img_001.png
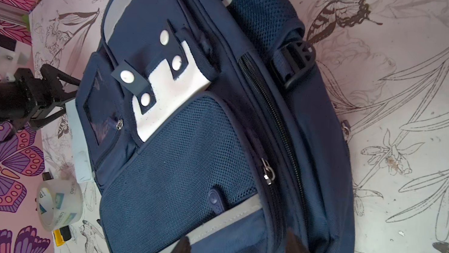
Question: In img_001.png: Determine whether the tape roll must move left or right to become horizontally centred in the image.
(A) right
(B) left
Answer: A

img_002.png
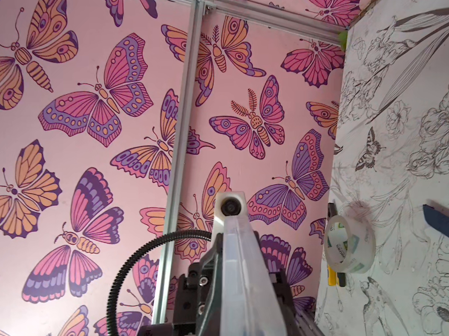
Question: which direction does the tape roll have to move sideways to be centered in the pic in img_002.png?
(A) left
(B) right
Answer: A

